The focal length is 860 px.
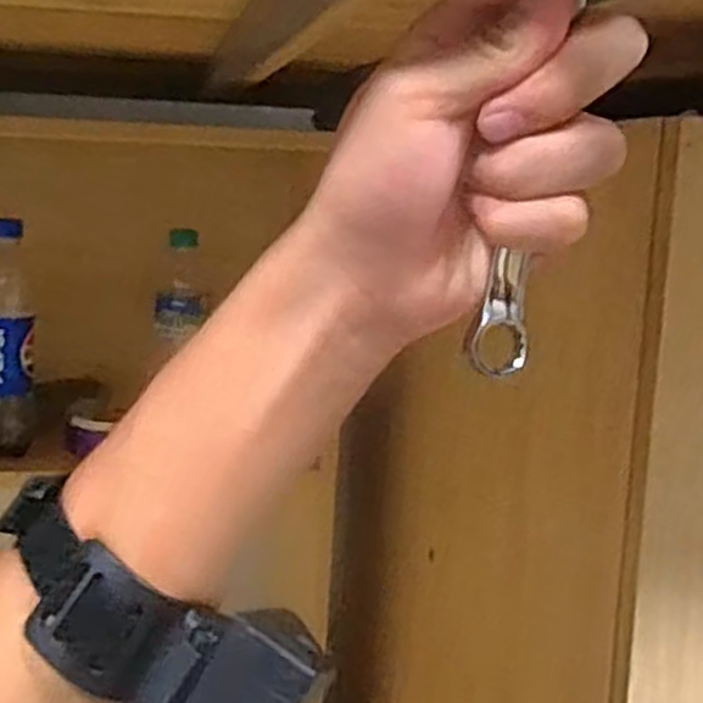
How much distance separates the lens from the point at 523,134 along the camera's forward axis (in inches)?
9.82

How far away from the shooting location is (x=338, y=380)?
28.4 centimetres

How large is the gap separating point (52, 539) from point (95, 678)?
4.3 cm

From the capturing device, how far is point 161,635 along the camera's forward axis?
281 millimetres

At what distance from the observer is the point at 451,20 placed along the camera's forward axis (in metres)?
0.26

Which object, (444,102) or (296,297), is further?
(296,297)

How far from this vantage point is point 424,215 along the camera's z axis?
0.840 feet

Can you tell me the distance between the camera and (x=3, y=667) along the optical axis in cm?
26.9

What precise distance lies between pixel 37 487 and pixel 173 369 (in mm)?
58

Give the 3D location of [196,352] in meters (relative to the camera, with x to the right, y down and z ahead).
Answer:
(-0.050, 0.000, 0.277)

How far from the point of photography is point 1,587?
275 millimetres

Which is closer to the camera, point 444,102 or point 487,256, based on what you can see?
point 444,102

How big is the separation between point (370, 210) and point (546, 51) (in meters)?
0.07

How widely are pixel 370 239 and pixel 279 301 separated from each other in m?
0.04

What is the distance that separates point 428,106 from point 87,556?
0.17m

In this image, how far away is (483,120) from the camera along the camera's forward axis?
0.817 feet

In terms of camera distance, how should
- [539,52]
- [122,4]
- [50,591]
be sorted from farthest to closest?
1. [122,4]
2. [50,591]
3. [539,52]

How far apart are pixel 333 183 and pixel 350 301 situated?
3.8 cm

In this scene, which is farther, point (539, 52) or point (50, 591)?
point (50, 591)

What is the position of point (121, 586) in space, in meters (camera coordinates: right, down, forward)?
(-0.071, 0.072, 0.268)

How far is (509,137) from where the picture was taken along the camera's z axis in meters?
0.25

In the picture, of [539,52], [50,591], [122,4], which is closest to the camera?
[539,52]

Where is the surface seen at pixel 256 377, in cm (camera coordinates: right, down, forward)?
(-3.0, 0.8, 27.2)
